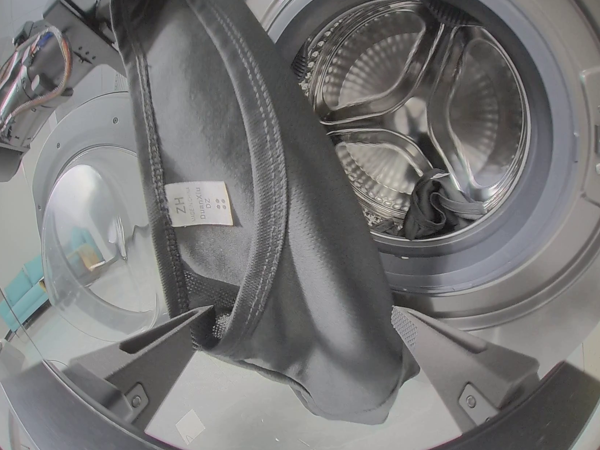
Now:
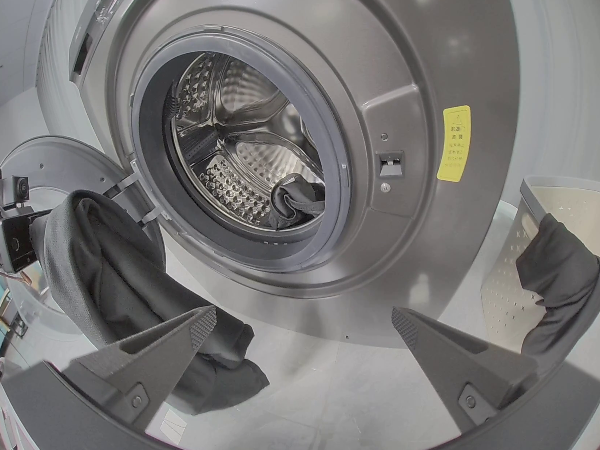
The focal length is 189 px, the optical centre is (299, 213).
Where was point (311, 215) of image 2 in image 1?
[467, 220]
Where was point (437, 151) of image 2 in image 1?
moved
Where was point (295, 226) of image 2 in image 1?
[439, 235]
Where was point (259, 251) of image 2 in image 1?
[394, 265]
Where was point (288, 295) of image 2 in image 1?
hidden
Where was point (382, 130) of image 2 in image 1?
moved
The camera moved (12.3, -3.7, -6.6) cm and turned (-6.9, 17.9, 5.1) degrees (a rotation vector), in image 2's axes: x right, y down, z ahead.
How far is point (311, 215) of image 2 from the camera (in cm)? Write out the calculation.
Match in image 1: (467, 220)
Lens distortion: too large to triangulate
Estimated depth ≈ 32.5 cm
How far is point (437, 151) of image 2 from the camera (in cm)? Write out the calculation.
Match in image 1: it moved, so can't triangulate
Estimated depth ≈ 11.6 cm
